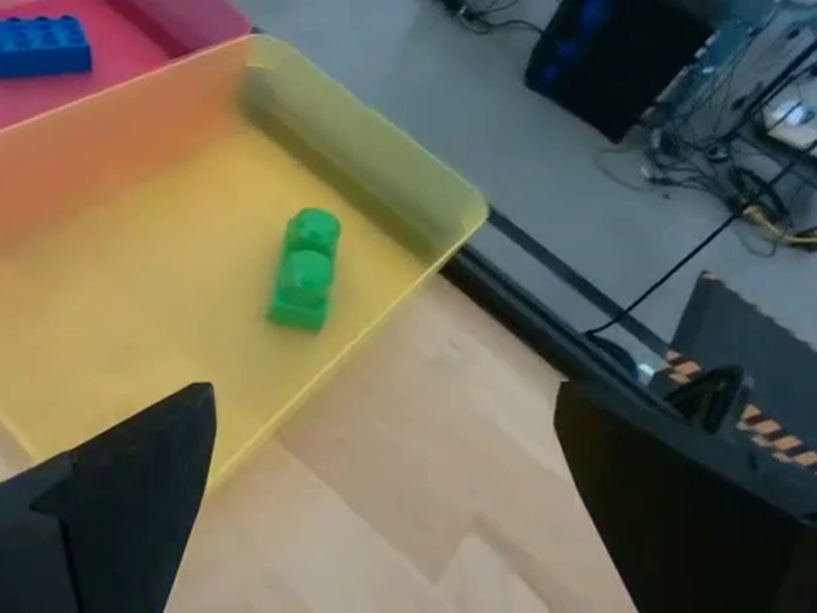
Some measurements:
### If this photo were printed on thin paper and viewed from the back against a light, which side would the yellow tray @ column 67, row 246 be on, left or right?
right

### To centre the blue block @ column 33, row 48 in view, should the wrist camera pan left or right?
left

